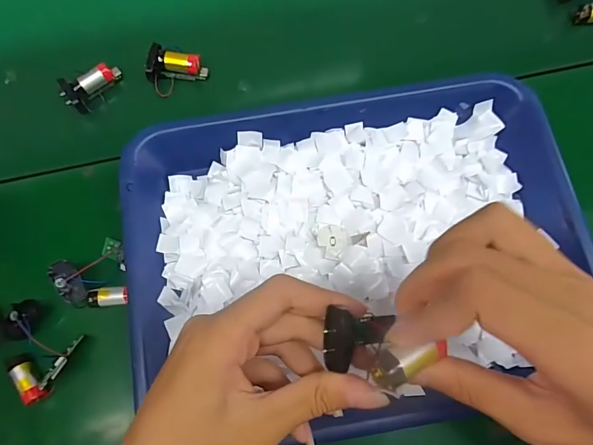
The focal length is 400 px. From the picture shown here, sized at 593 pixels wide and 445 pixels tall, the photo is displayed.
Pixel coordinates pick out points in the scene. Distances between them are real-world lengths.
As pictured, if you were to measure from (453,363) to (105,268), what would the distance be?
0.845 ft

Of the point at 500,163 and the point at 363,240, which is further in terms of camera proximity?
the point at 500,163

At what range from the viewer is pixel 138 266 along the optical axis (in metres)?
0.287

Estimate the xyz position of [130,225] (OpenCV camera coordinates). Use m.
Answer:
(-0.126, 0.003, 0.295)

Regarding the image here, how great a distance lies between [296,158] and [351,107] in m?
0.060

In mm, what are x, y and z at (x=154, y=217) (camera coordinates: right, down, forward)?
(-112, -4, 310)

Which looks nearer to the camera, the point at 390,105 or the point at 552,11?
the point at 390,105

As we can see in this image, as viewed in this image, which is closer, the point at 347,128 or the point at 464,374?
the point at 464,374

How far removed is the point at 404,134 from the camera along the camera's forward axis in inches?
13.47

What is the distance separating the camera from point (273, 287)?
7.35 inches

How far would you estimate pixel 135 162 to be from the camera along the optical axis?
308 mm

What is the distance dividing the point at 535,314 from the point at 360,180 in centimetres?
20.2

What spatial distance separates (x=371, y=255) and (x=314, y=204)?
6.1 cm

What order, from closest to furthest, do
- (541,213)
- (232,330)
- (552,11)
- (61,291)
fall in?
(232,330) → (61,291) → (541,213) → (552,11)

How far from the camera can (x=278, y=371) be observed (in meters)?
0.215

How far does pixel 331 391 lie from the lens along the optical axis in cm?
17.8

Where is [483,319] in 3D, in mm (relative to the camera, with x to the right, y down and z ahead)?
(67, 35, 142)

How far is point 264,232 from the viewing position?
310 mm

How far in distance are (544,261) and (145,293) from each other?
245mm

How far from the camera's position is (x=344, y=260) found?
11.91 inches

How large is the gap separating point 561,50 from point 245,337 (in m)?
0.485

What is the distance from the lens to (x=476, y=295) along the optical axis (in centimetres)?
14.4

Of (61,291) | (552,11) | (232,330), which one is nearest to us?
(232,330)
